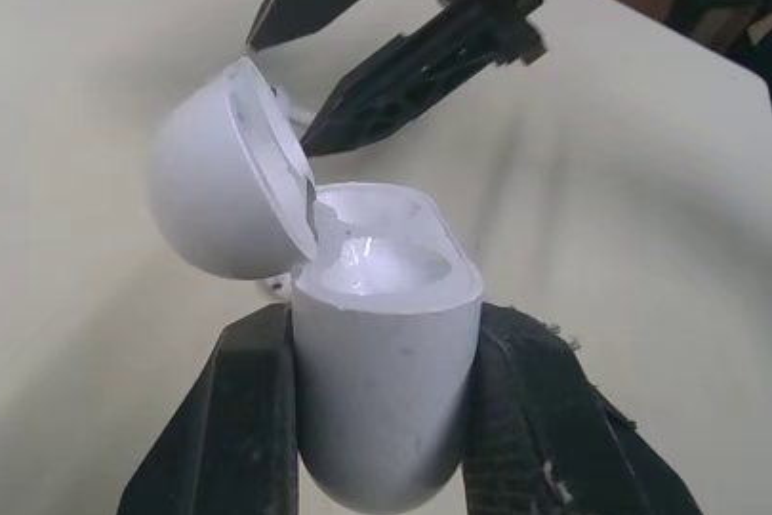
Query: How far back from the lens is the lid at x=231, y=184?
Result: 76 mm
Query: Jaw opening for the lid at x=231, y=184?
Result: 18 mm
